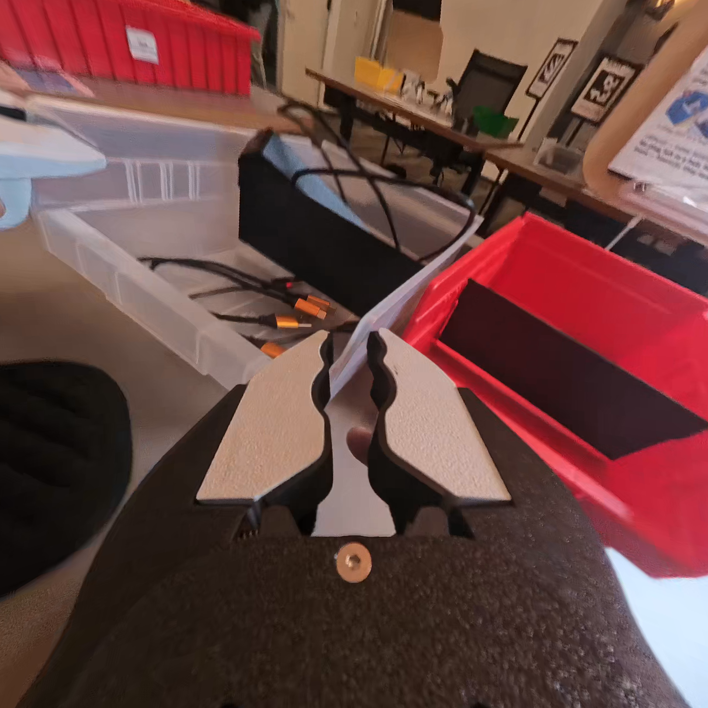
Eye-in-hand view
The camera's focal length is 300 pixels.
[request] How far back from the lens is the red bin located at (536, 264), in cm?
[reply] About 37.8 centimetres.
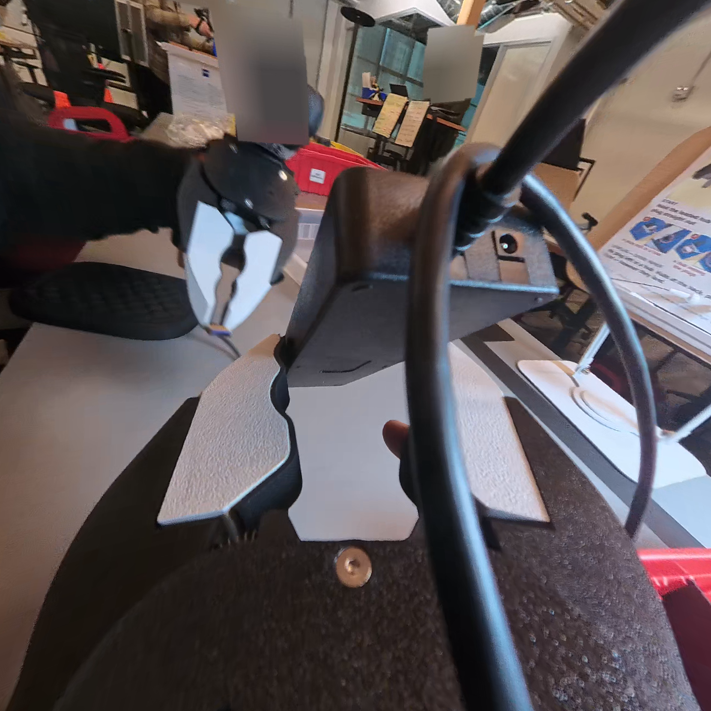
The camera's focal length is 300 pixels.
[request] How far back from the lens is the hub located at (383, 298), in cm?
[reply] About 6.5 centimetres.
